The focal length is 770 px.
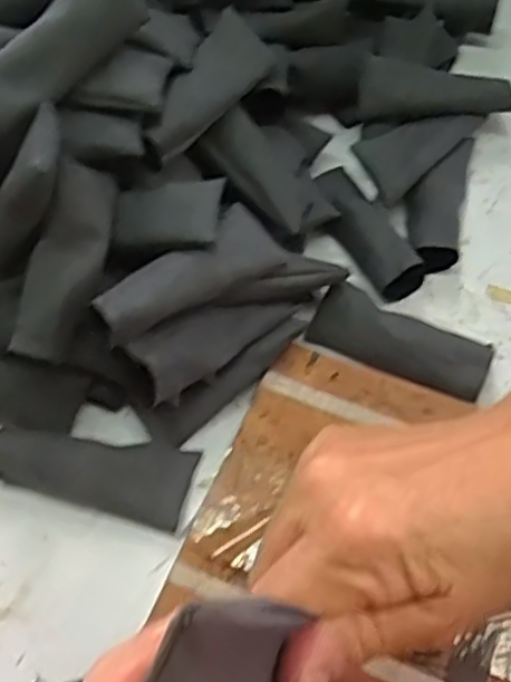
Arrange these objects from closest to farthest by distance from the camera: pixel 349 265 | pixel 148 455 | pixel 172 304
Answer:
pixel 172 304, pixel 148 455, pixel 349 265

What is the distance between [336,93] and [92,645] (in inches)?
13.92

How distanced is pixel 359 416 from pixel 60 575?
6.78 inches

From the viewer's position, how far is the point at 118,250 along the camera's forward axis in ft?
1.33

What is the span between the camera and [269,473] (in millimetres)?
406

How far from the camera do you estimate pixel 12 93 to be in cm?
35.7

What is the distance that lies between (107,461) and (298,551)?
21.0 cm

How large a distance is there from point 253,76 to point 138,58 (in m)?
0.07

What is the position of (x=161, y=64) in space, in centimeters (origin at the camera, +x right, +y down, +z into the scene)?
(-5.1, -14.8, 40.1)

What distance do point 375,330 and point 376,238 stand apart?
0.200 ft

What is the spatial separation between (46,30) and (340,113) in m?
0.23

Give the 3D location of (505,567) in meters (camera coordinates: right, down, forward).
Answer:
(0.072, 0.065, 0.226)

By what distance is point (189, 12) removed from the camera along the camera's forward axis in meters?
0.46

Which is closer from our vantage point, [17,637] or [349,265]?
[17,637]

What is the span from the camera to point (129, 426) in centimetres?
43.9

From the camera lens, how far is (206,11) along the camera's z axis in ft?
1.53

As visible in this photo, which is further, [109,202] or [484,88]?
[484,88]

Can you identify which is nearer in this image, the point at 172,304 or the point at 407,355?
the point at 172,304

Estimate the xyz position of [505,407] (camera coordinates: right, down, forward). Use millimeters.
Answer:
(83, 22, 255)

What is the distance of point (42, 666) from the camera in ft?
1.28

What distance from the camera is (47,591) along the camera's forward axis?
1.339 feet

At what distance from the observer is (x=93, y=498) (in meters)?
0.42

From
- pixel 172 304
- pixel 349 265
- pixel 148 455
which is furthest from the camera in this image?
pixel 349 265
